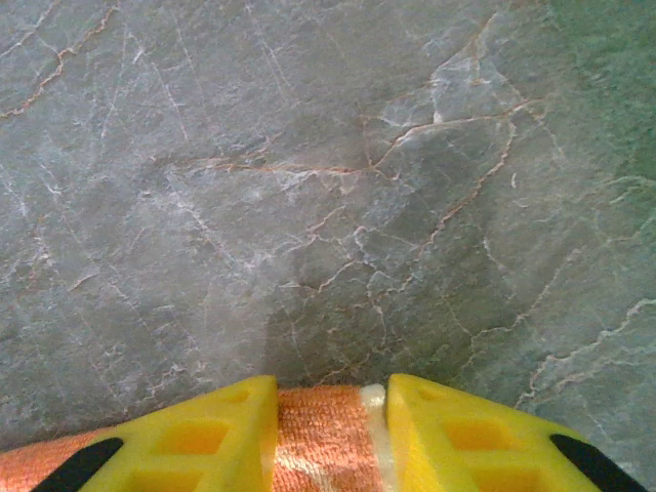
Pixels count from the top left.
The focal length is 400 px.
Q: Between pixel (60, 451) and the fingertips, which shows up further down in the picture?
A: pixel (60, 451)
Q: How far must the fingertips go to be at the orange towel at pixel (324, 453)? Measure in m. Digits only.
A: 0.014
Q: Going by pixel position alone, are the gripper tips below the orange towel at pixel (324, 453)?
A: no
